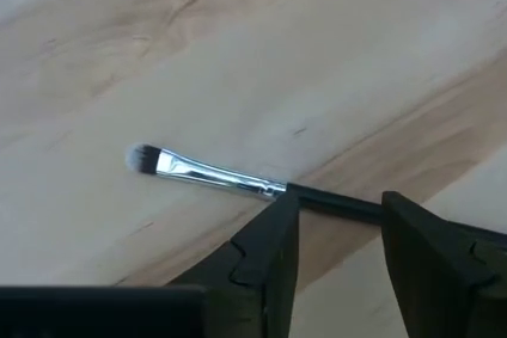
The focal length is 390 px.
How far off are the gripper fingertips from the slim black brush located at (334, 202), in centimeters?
About 1.3 cm.
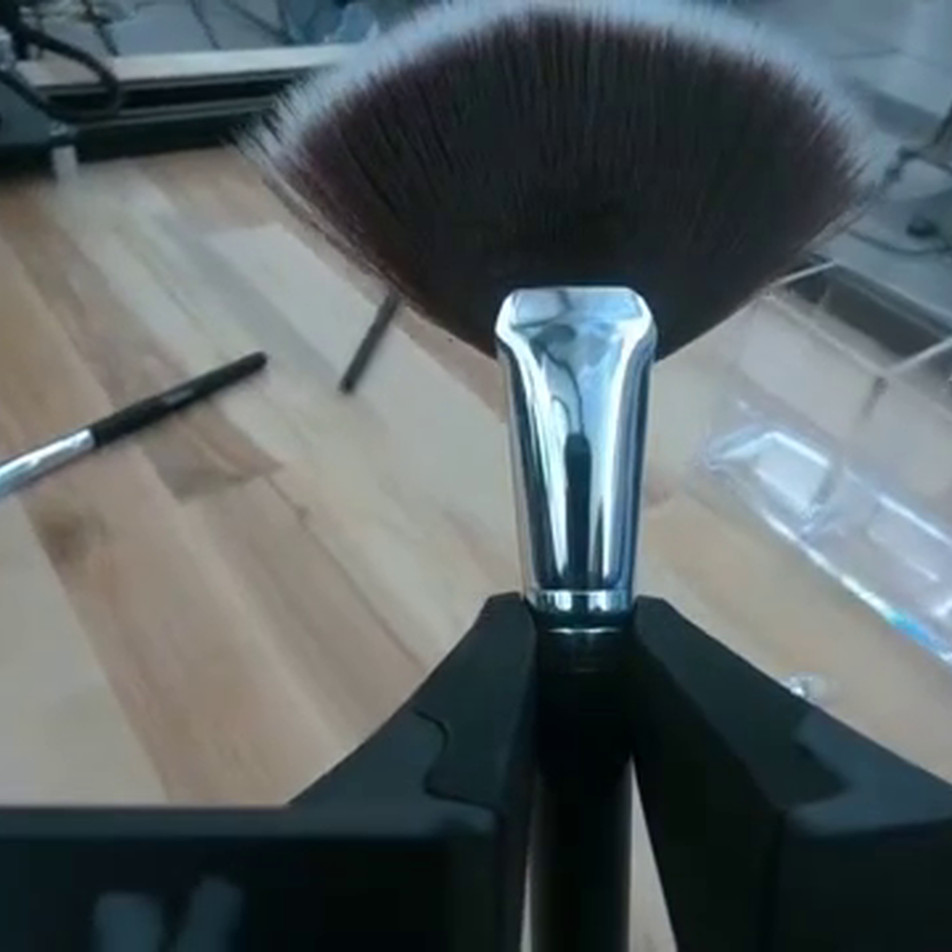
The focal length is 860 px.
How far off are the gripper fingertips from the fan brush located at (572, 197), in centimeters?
About 5.2 cm.
